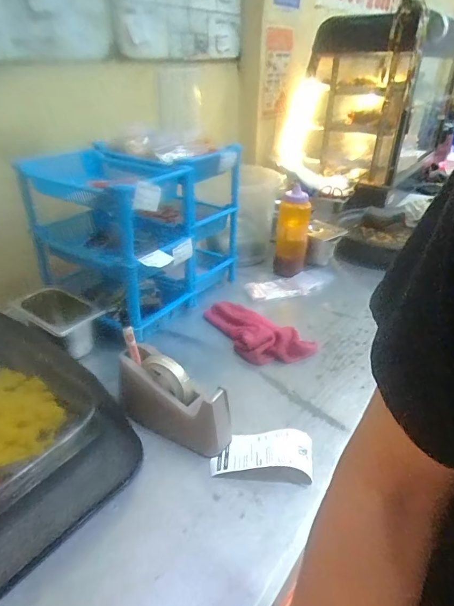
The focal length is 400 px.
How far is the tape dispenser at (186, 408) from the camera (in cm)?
64.3
